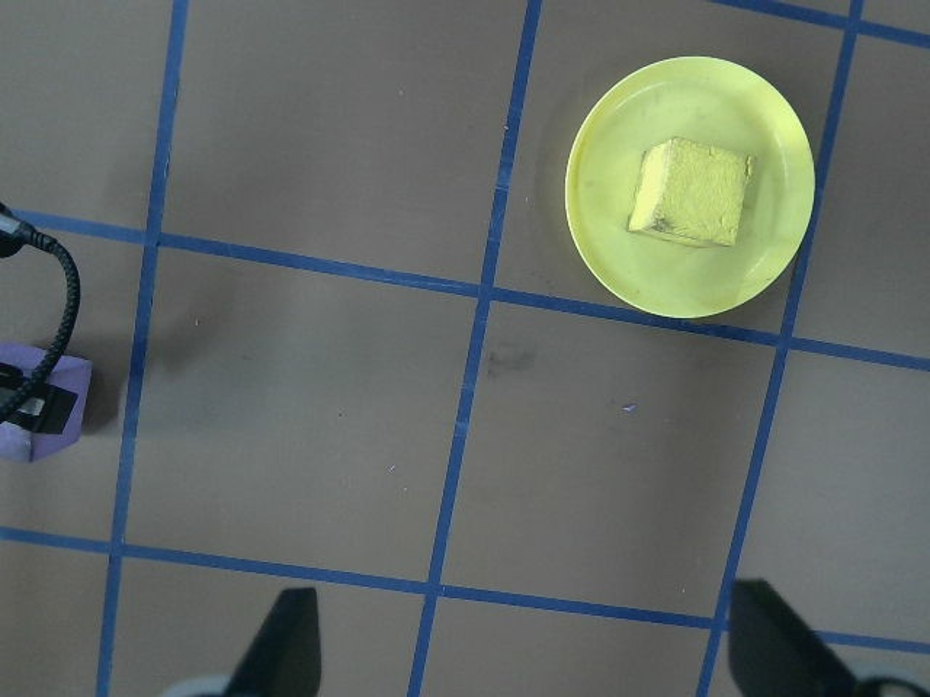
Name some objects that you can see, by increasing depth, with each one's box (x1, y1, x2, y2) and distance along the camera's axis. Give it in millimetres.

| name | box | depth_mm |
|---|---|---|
| yellow cube | [628, 136, 754, 247] | 443 |
| yellow plate | [565, 57, 815, 318] | 496 |

